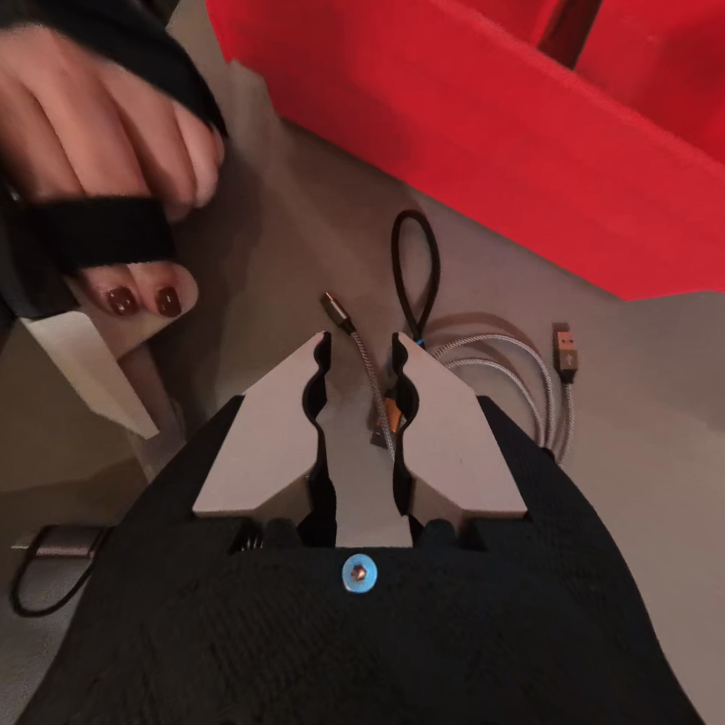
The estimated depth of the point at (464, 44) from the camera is 4 inches.
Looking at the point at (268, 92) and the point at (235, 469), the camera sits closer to the point at (235, 469).
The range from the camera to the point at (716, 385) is 9 inches.
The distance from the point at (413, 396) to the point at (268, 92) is 7 inches.
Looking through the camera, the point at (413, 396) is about 4 inches away.
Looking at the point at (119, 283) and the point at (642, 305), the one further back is the point at (642, 305).
